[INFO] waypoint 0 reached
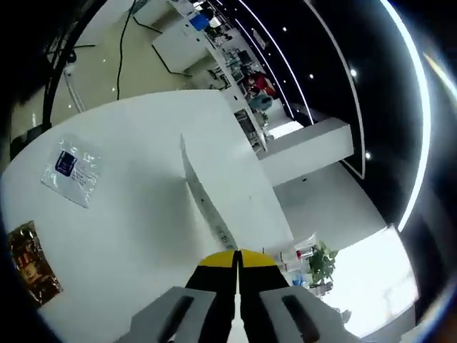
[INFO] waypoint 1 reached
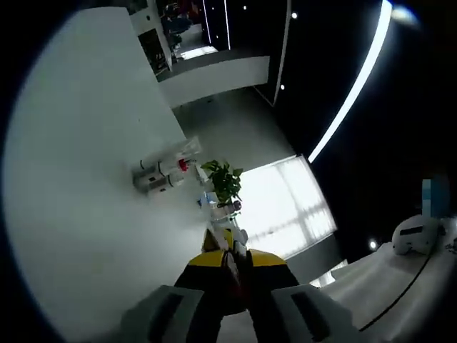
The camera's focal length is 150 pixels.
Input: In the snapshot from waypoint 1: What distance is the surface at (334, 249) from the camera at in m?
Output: 2.32
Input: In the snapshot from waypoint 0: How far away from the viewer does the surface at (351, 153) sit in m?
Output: 2.43
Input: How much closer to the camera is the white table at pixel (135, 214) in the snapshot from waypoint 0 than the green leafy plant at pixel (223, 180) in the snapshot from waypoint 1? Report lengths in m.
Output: 1.02
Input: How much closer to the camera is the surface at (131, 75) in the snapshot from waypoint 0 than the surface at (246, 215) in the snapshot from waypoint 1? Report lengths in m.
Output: 1.56
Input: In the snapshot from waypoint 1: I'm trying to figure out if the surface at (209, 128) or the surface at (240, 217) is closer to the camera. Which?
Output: surface at (240, 217)
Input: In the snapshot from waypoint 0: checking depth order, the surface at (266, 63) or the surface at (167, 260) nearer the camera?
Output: surface at (167, 260)
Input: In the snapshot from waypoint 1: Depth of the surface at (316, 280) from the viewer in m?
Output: 2.15
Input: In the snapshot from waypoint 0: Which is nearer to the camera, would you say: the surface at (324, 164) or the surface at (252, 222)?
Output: surface at (252, 222)
